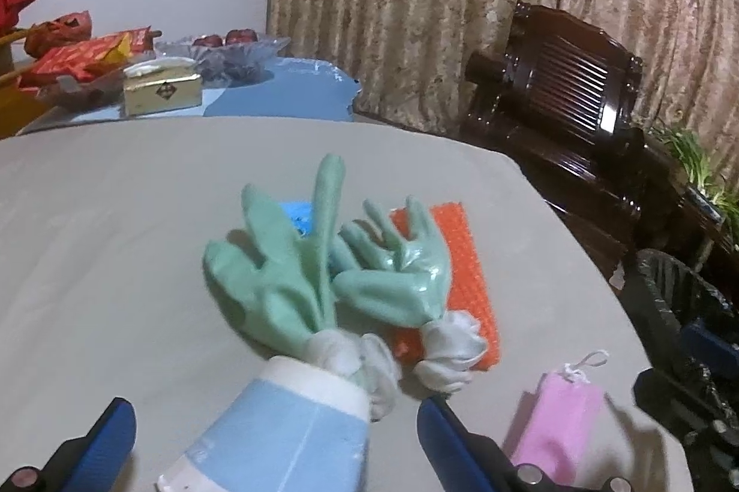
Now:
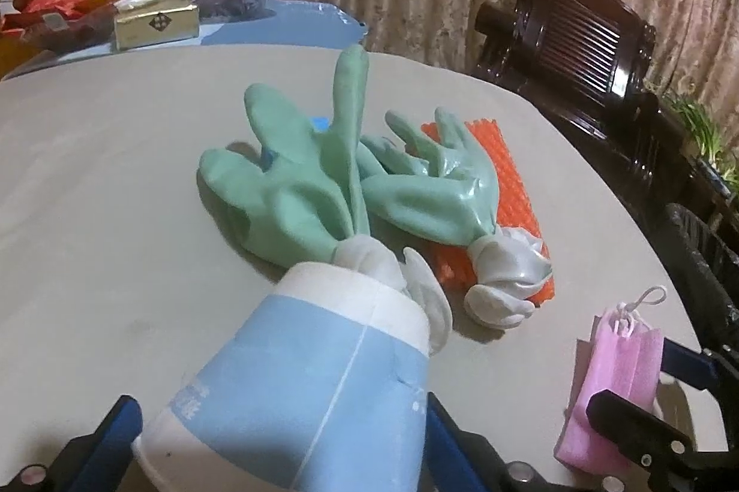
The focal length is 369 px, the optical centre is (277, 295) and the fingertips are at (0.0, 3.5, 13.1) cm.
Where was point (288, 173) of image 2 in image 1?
[274, 275]
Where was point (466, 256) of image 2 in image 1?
[417, 336]
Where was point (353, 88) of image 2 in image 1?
[327, 202]
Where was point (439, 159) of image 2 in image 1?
[402, 251]
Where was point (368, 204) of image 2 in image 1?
[338, 297]
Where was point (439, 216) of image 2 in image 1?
[395, 304]
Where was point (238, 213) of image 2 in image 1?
[236, 303]
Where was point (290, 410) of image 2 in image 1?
[270, 459]
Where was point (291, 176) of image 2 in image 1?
[277, 278]
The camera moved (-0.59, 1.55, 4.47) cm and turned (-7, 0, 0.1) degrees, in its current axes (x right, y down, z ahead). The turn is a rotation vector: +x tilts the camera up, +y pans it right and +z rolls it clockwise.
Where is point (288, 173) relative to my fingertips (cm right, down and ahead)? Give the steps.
In image 1: (274, 275)
Lens distortion: too large to triangulate
Depth by eye ~ 14.0 cm
Right of the camera ~ 0.4 cm
Down from the camera ~ -4.8 cm
From the fingertips = (right, down, depth) - fingertips = (0.4, -4.8, 14.0) - (0.0, 3.5, 13.1) = (0.4, -8.3, 0.9) cm
Between the fingers? no
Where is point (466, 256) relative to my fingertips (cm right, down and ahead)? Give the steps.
In image 1: (417, 336)
Lens distortion: too large to triangulate
Depth by eye ~ 14.3 cm
Right of the camera ~ 8.1 cm
Down from the camera ~ -1.7 cm
From the fingertips = (right, down, depth) - fingertips = (8.1, -1.7, 14.3) - (0.0, 3.5, 13.1) = (8.1, -5.2, 1.2) cm
Between the fingers? no
